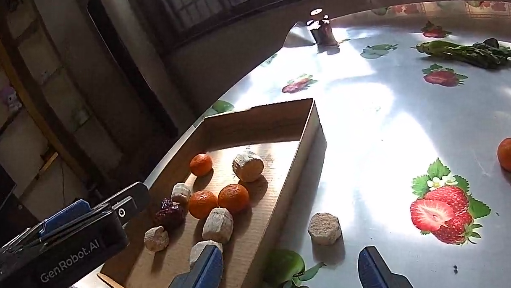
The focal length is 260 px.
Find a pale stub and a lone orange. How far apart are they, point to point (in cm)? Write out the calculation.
Pale stub: pixel (325, 227), depth ~ 20.5 cm
Lone orange: pixel (510, 154), depth ~ 17.1 cm
Difference across the image ~ 18.5 cm
Depth difference = 20.5 - 17.1 = 3.4 cm
Straight-line distance = sqrt(difference across the image**2 + depth difference**2) = sqrt(18.5**2 + 3.4**2) = 18.8 cm
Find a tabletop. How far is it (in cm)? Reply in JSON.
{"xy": [377, 144], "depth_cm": 27.5}
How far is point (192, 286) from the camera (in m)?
0.085
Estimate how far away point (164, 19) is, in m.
1.635
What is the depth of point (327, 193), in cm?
25.3
